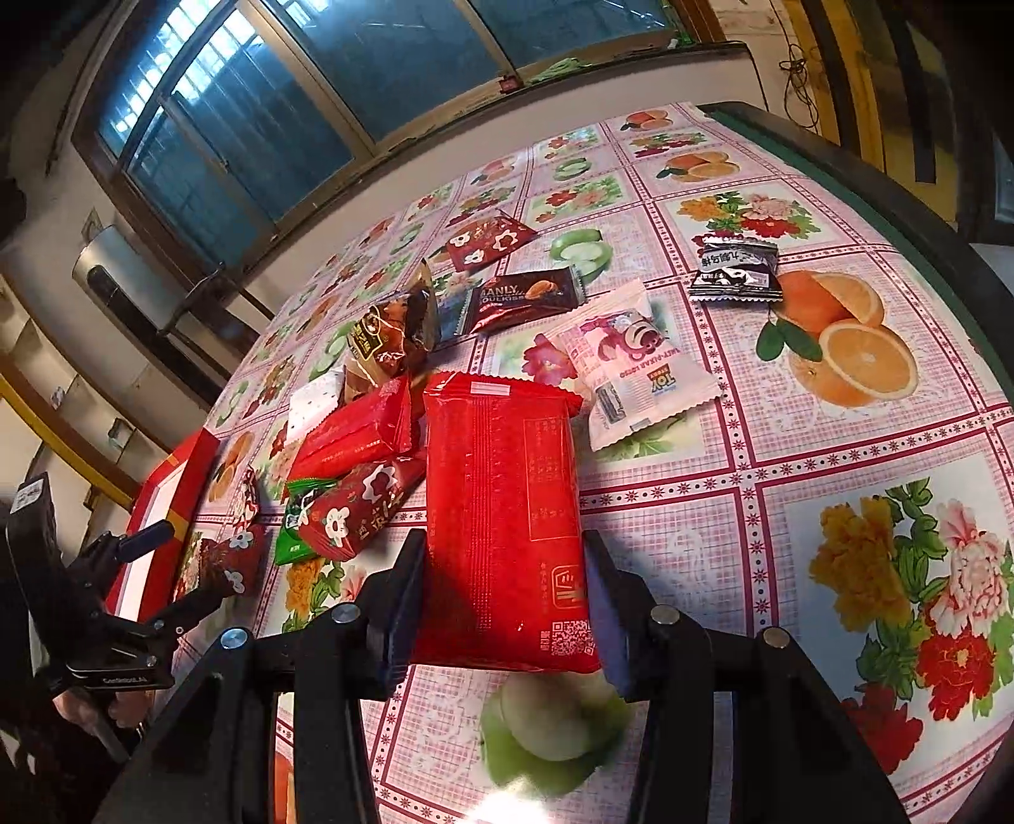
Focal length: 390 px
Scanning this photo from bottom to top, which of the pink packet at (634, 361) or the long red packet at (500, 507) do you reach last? the pink packet
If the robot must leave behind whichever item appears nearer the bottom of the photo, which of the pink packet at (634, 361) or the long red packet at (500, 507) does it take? the pink packet
